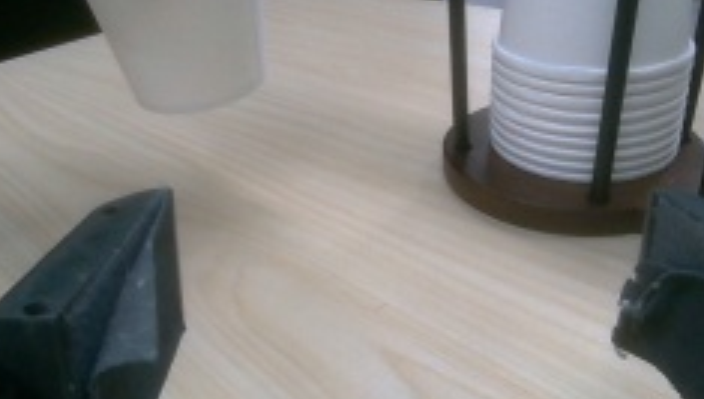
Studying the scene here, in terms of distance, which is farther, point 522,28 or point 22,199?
point 22,199

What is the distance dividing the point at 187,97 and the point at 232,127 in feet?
0.38

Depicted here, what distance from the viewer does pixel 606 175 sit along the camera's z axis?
0.756ft

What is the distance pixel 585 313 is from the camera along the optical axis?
20.4 cm

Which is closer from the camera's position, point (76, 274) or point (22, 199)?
point (76, 274)

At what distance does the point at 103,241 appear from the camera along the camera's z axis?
0.258ft

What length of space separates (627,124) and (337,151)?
135mm

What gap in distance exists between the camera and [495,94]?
0.27 metres

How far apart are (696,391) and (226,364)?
146 mm

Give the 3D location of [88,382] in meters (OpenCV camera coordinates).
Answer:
(-0.028, 0.019, 0.068)

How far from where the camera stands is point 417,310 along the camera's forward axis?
0.21m

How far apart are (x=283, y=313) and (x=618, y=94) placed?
5.22 inches

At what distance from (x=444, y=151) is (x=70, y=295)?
0.745 ft

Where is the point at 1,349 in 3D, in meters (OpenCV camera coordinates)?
(-0.035, 0.015, 0.064)

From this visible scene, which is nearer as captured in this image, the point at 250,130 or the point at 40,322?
the point at 40,322

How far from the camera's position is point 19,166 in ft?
1.10

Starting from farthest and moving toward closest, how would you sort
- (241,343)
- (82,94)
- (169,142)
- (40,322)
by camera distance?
1. (82,94)
2. (169,142)
3. (241,343)
4. (40,322)

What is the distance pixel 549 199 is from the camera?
241 millimetres

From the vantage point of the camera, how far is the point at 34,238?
0.894 feet

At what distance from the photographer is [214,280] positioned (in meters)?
0.24

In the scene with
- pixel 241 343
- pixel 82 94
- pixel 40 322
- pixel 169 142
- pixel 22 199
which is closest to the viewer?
pixel 40 322

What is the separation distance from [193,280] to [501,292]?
0.360ft

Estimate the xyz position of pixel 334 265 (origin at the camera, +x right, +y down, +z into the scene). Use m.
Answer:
(-0.007, 0.024, 0.239)
